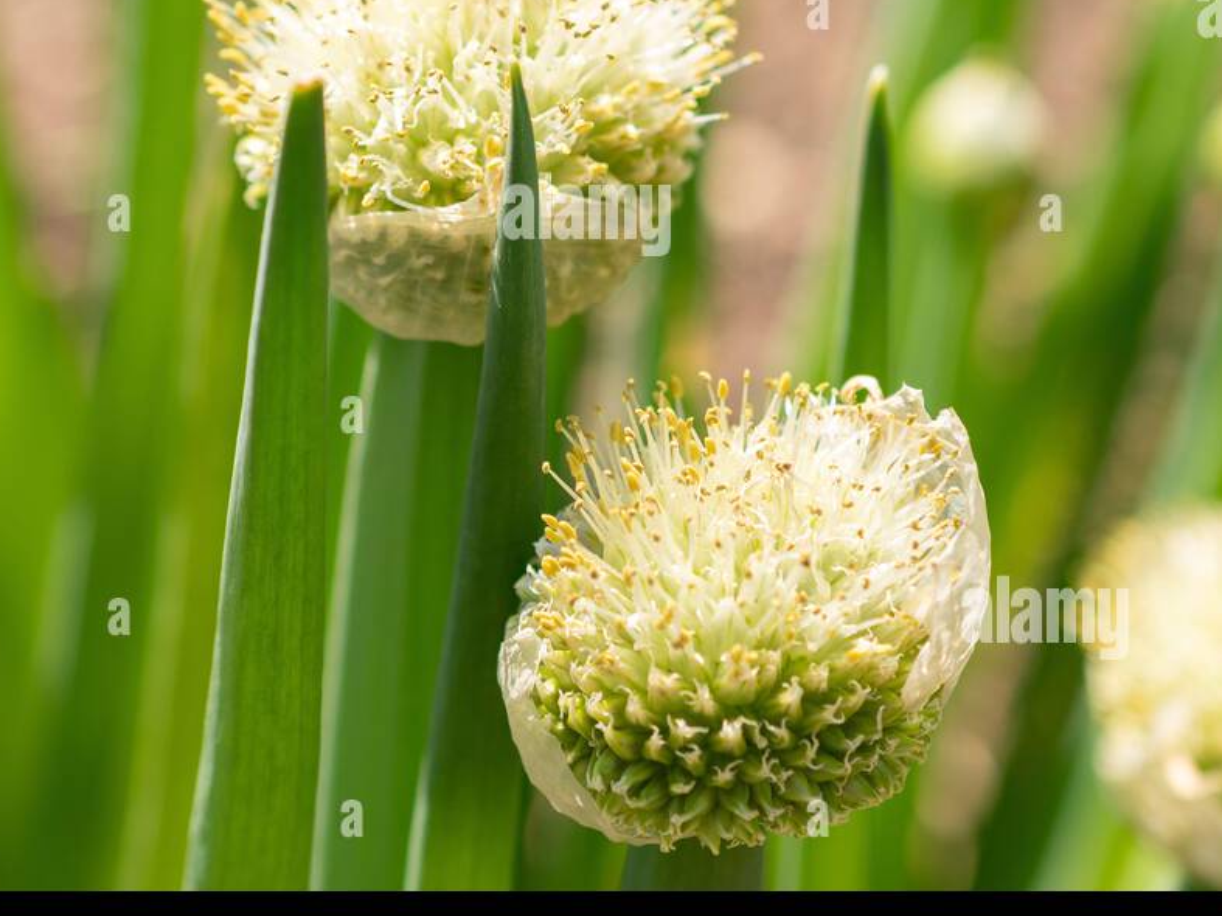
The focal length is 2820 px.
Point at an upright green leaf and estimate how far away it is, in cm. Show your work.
Location: (491, 570)
Edge pixels: (460, 885), (520, 79)
Apparent size = √((520 - 460)² + (885 - 79)²) = 808 px
True size ≈ 7.7 cm
Distance from the camera = focal length × true size / apparent size = 2820 × 7.7 / 808 = 26.9 cm
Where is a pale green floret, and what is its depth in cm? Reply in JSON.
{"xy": [451, 79], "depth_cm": 27.8}
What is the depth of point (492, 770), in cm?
28.0
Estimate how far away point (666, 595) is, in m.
0.264
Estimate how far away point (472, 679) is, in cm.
27.4
